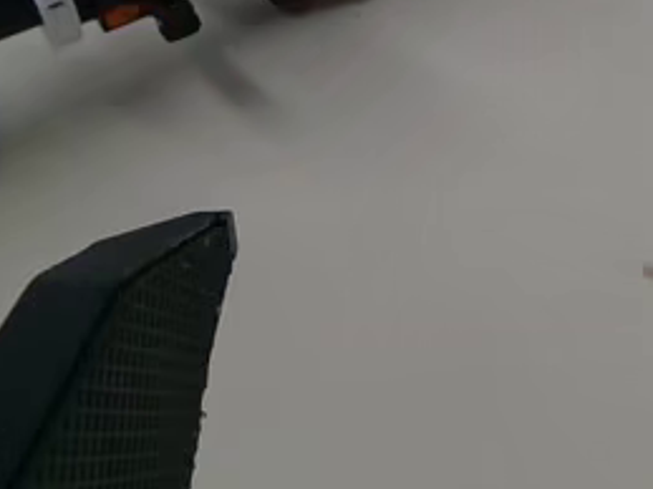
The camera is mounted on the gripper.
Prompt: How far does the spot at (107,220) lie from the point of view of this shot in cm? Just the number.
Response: 34.3

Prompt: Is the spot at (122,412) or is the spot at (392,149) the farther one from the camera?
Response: spot at (392,149)

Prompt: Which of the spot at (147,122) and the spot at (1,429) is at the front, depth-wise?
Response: spot at (1,429)

